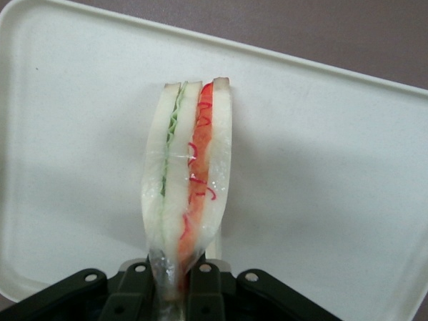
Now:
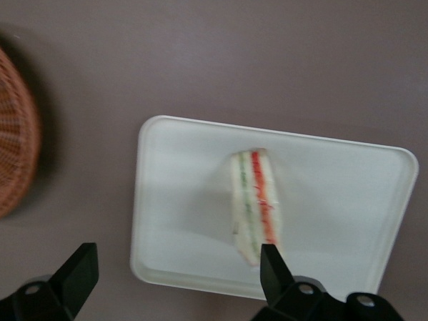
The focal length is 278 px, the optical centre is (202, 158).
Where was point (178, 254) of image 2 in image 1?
[69, 258]
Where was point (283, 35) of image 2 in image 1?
out of view
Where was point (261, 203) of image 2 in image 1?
[197, 174]
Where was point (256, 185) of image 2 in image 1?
[193, 141]
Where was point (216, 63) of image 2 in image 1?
out of view
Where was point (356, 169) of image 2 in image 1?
[386, 139]
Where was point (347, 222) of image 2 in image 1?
[358, 233]
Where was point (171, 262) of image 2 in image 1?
[58, 269]
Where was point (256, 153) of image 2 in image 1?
[210, 86]
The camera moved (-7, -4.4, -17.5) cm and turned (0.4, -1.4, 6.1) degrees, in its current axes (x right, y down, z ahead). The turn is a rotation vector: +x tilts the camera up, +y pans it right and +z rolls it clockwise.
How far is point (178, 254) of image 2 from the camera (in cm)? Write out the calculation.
Match in image 1: (69, 258)
Lens distortion: small
Corrected for the turn = (69, 258) rotated by (-0.4, 1.4, -6.1) degrees = (88, 272)
Parallax in x = 88 − 178 = -90 px
Pixels from centre = 88 − 202 = -114 px
Depth = (focal length × move right − pixels from centre × move ahead) / parallax = (278 × (-7) − (-114) × (-17.5)) / (-90) = (-1946 − 1995) / (-90) = -3941 / (-90) = 43.8 cm
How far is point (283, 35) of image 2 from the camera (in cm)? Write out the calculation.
Match in image 1: out of view, so can't triangulate
Estimated depth ≈ 34.8 cm
